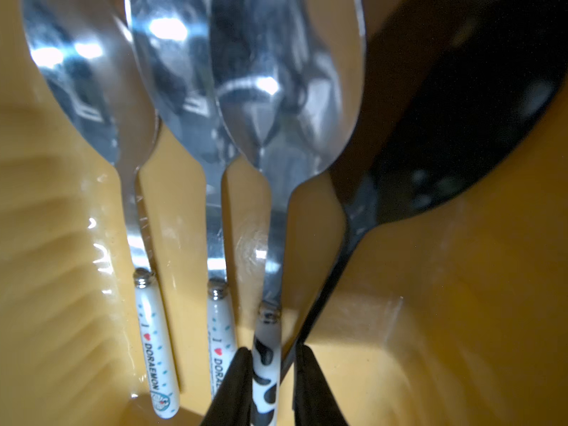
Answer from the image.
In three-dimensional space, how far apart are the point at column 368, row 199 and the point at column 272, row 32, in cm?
~5.0 cm
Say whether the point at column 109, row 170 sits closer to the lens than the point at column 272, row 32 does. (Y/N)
N
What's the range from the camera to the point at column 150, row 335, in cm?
~10.4 cm
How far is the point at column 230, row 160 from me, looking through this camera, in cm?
~7.6 cm
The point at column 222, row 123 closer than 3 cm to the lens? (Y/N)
N
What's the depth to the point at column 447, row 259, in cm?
~7.9 cm
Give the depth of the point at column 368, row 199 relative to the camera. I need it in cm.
~7.5 cm
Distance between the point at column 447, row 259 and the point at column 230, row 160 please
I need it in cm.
~7.5 cm
